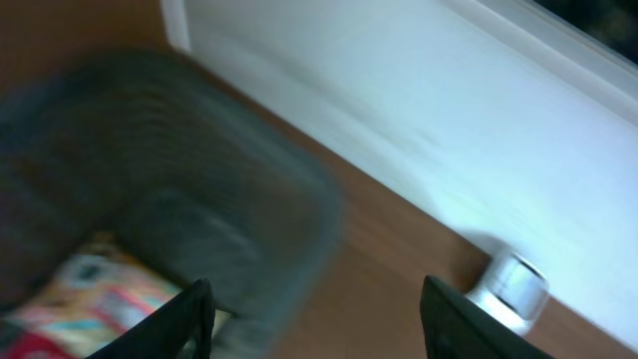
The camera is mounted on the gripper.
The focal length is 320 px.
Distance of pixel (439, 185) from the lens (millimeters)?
617 millimeters, roughly.
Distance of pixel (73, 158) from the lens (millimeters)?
439 millimeters, roughly.
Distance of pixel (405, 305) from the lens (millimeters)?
584 millimeters, roughly.
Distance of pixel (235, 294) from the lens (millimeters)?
490 millimeters, roughly.
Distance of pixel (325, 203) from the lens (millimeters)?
632 millimeters, roughly.
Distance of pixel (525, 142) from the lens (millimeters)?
464 millimeters, roughly.
